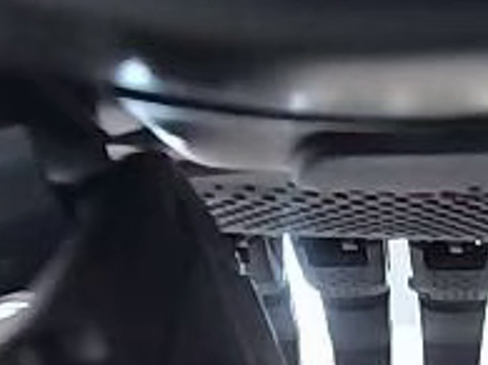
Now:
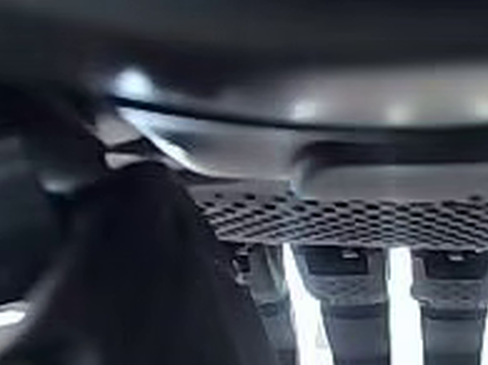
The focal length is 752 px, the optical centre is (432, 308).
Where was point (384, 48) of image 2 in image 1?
on the gripper
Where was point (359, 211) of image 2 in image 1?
on the gripper
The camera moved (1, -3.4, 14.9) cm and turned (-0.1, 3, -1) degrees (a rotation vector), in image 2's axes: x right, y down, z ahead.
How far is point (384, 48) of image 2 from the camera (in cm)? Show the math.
Match in image 1: it moves with the camera, so can't triangulate
Estimated depth ≈ 5.1 cm
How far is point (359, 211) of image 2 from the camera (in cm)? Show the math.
Match in image 1: it moves with the camera, so can't triangulate
Estimated depth ≈ 9.5 cm
